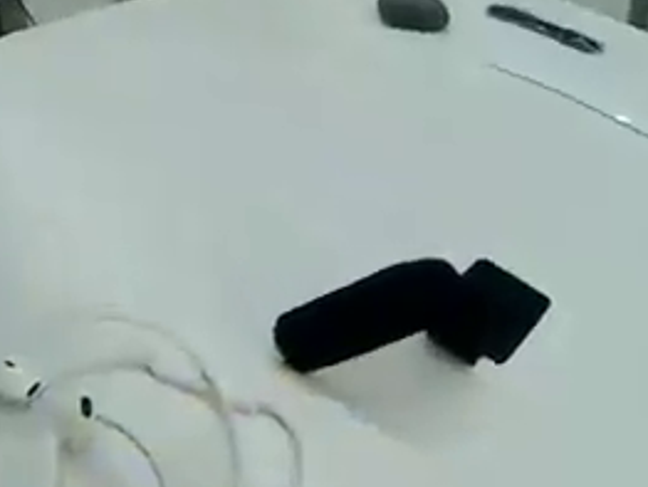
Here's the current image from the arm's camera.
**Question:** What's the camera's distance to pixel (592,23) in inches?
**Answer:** 28.0 inches, roughly.

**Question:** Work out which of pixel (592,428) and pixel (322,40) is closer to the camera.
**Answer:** Pixel (592,428) sits closer.

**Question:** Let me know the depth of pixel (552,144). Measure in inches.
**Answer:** That's 12.7 inches.

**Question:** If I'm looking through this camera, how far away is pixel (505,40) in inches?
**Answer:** Roughly 20.4 inches.

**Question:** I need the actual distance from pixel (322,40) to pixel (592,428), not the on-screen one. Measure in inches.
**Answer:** Best guess: 15.6 inches.

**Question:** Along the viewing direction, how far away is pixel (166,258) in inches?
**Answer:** The camera is 7.8 inches from pixel (166,258).

